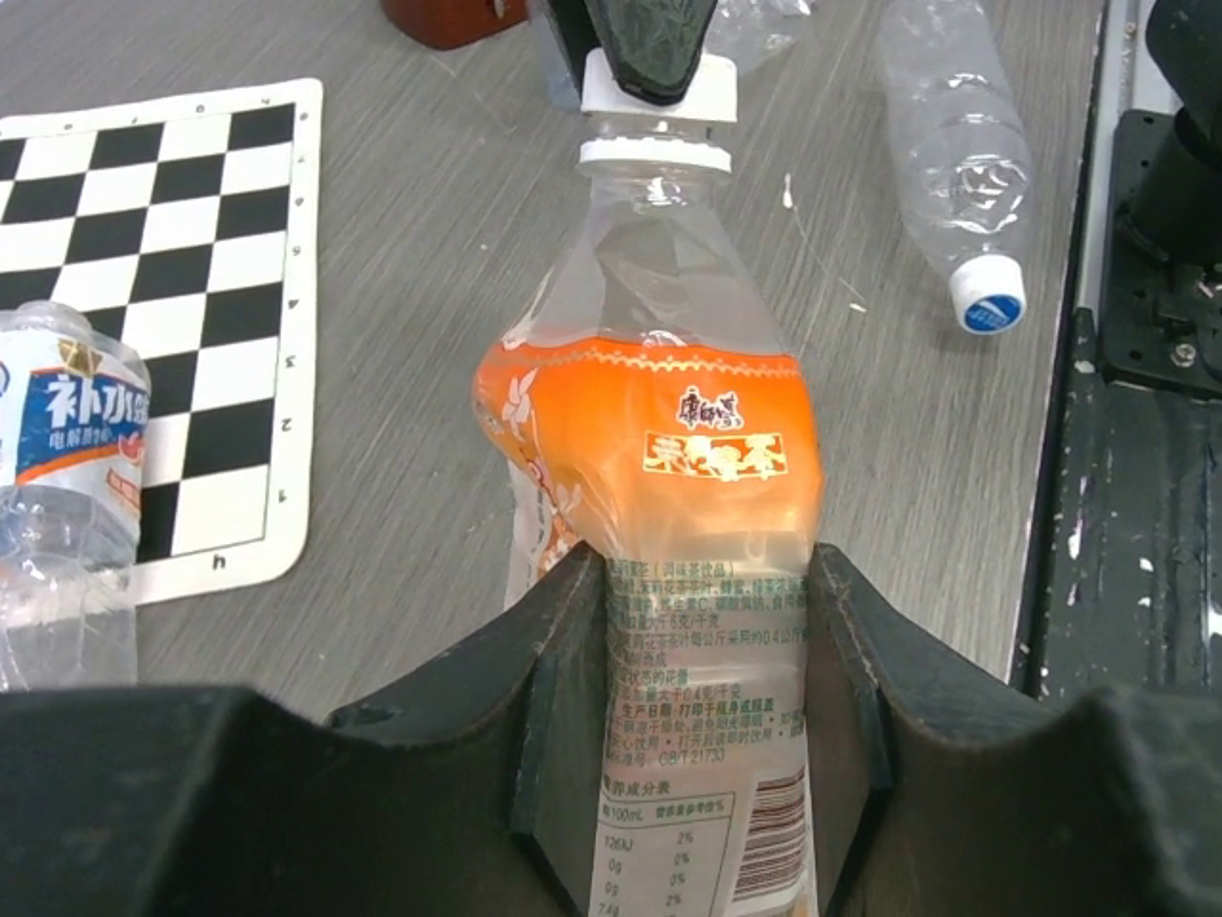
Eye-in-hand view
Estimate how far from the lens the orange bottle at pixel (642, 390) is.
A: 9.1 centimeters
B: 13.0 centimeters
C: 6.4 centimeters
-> B
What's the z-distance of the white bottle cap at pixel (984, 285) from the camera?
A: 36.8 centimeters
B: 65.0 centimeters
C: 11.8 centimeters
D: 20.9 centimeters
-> A
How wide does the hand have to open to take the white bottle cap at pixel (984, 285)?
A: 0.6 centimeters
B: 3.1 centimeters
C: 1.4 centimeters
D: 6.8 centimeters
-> B
